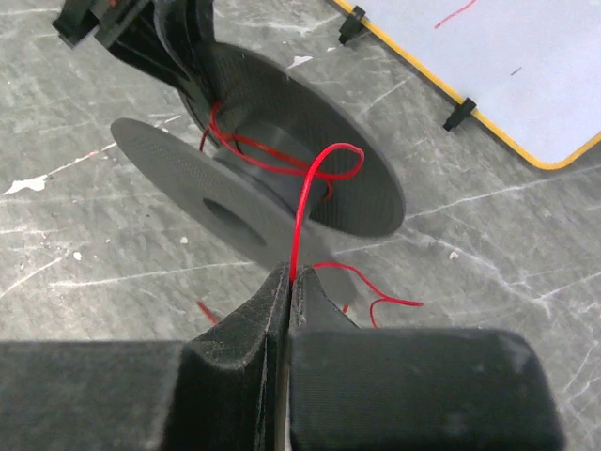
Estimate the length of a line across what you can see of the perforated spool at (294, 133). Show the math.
True span ≈ 17.2 cm
Opposite edges: (206, 44), (393, 232)
Apparent span = √((393 − 206)² + (232 − 44)²) = 265 px
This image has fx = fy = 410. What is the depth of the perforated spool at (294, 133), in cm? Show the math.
Distance from the camera = focal length × true span ÷ apparent span = 410 × 17.2 ÷ 265 = 26.6 cm
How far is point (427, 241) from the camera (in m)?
0.416
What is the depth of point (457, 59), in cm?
41.2
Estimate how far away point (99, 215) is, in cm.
37.8
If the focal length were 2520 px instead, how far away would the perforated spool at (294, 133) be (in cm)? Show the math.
Distance from the camera = focal length × true span ÷ apparent span = 2520 × 17.2 ÷ 265 = 163.6 cm
